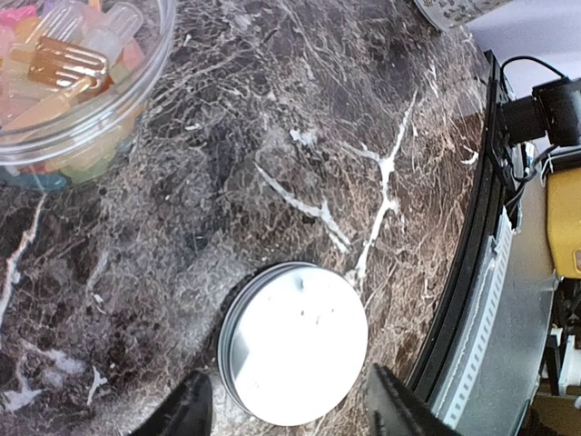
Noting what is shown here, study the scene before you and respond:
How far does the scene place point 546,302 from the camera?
1.514 ft

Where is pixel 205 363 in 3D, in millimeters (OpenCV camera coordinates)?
(-34, 64, 126)

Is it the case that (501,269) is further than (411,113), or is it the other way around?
(501,269)

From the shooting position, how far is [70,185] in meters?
0.104

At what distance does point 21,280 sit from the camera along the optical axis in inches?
3.52

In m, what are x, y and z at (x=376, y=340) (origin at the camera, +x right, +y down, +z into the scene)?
(0.059, 0.077, 0.182)

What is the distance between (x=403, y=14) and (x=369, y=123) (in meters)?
0.177

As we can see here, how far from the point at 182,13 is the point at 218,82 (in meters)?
0.047

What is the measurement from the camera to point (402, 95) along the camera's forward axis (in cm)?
23.0

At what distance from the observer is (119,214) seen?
114 millimetres

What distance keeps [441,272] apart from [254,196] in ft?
0.572

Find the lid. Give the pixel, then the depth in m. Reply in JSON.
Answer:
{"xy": [295, 343], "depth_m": 0.139}

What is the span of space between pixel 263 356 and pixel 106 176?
102mm

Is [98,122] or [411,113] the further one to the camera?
[411,113]

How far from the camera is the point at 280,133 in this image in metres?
0.160

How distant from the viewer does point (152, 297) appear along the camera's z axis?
11.8 centimetres

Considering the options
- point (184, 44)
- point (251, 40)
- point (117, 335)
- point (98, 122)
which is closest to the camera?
point (98, 122)

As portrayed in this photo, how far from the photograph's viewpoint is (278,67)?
0.165 m
